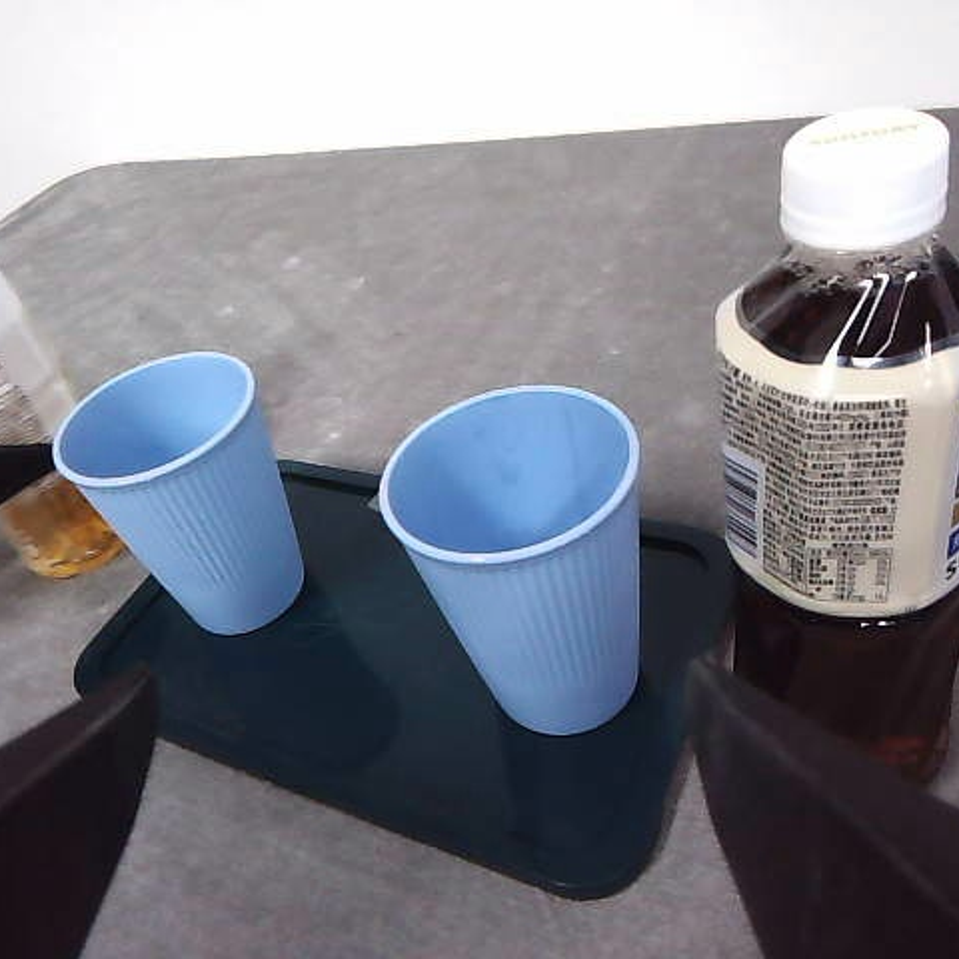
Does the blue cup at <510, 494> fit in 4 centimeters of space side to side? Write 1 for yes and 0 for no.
0
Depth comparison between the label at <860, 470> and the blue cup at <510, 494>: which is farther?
the blue cup
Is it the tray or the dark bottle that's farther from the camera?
the tray
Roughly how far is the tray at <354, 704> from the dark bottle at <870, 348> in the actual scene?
about 24.4 centimeters
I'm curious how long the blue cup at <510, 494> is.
about 11.9 centimeters
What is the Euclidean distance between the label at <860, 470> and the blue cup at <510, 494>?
about 15.1 centimeters
